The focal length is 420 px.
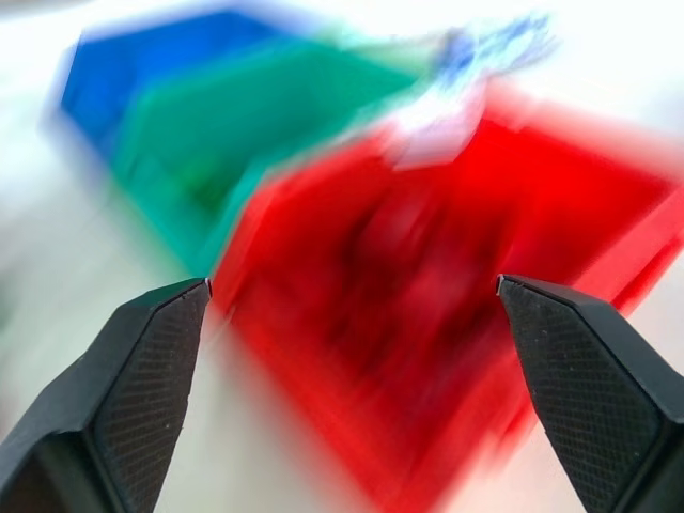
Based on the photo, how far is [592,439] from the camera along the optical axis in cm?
6.7

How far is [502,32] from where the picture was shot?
0.40m

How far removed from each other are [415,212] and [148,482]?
0.529 ft

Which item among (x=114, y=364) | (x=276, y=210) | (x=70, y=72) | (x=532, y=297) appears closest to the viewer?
(x=114, y=364)

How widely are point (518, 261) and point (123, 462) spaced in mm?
167

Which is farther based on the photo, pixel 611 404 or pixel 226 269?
pixel 226 269

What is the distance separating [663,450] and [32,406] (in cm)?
8.6

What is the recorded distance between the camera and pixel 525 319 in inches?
3.65

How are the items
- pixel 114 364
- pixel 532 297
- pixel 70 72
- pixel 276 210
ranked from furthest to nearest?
pixel 70 72
pixel 276 210
pixel 532 297
pixel 114 364

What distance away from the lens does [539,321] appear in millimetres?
86

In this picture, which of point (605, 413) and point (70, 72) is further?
point (70, 72)

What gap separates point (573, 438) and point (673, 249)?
120 millimetres

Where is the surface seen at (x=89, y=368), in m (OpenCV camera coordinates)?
(-0.036, 0.016, 0.061)

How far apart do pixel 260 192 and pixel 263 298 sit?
44 mm

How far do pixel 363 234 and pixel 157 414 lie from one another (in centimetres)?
13.6

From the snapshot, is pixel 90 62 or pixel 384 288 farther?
pixel 90 62

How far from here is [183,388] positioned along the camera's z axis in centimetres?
8.4

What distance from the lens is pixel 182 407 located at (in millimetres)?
83

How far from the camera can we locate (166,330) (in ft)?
0.25

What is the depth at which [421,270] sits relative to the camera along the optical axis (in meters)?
0.19

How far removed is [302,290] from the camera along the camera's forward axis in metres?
0.17

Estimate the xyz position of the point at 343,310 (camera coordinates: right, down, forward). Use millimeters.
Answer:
(3, 22, 171)

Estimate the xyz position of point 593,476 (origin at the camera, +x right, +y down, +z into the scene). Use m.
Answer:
(0.042, 0.036, 0.067)
